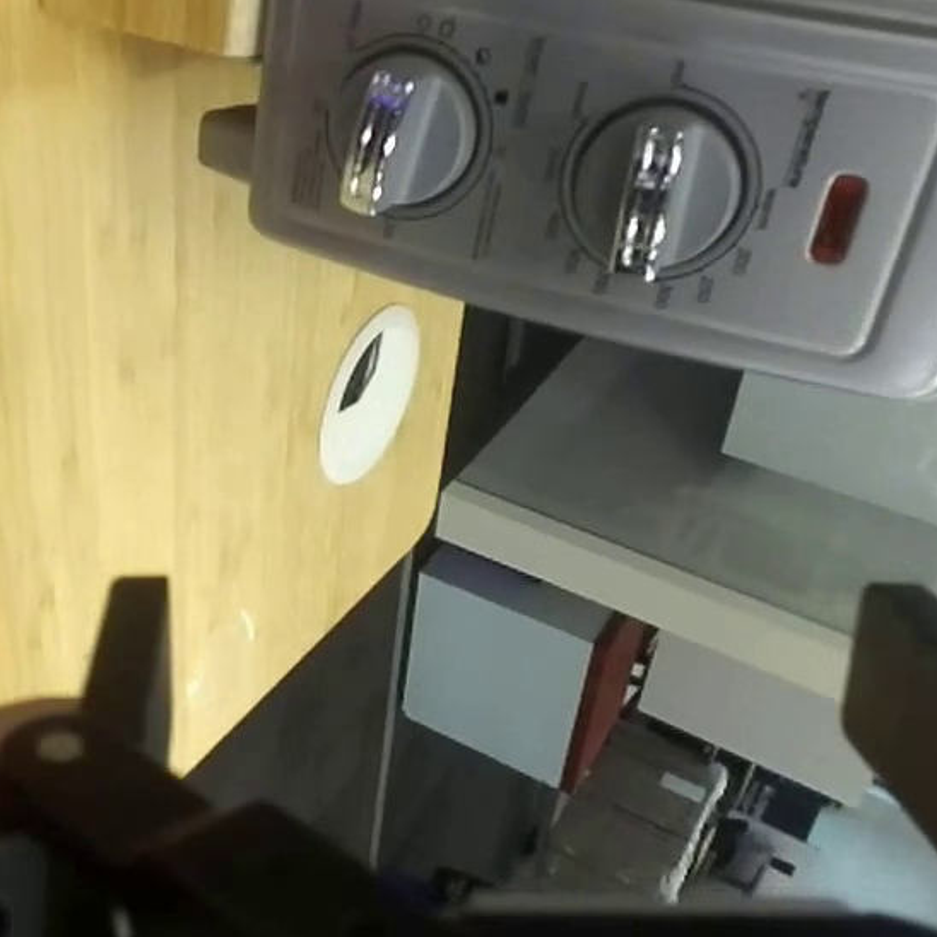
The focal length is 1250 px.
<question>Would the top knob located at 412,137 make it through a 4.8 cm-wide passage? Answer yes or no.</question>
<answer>Yes</answer>
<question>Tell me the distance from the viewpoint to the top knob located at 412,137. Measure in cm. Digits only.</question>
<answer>29.1</answer>
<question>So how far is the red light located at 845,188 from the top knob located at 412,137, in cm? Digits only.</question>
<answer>9.4</answer>
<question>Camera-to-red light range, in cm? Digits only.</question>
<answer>26.7</answer>
